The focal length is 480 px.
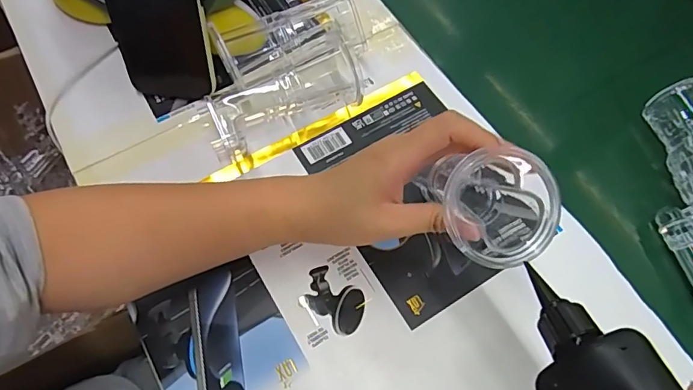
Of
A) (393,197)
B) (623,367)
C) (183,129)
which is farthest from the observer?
(183,129)

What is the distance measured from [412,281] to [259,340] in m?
0.124

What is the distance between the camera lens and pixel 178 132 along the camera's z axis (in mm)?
427

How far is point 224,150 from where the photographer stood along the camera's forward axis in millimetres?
408

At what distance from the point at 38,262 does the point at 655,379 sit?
35.1 cm

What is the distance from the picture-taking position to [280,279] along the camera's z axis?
37.3cm

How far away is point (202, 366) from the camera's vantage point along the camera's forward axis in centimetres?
34.7

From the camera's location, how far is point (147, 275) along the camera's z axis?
13.08 inches

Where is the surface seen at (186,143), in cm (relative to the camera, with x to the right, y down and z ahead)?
(-13.9, -4.5, 41.6)

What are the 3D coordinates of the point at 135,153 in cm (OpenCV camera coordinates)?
(-18.4, -3.7, 41.9)

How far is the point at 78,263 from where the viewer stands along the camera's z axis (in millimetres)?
316

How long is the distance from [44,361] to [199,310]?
0.246m

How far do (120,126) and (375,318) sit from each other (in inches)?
11.13

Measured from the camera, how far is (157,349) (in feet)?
1.153

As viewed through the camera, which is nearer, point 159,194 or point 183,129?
point 159,194

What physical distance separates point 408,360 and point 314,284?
0.292 ft

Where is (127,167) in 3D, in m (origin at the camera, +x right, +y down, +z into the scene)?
(-0.189, -0.024, 0.414)

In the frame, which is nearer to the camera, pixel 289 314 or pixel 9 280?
pixel 9 280

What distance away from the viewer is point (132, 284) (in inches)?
13.12

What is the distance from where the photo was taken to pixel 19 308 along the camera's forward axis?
0.974 ft

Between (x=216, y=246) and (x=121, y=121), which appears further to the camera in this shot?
(x=121, y=121)

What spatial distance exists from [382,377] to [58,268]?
0.232 m

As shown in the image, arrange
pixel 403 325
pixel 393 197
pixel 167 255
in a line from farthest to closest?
1. pixel 403 325
2. pixel 167 255
3. pixel 393 197
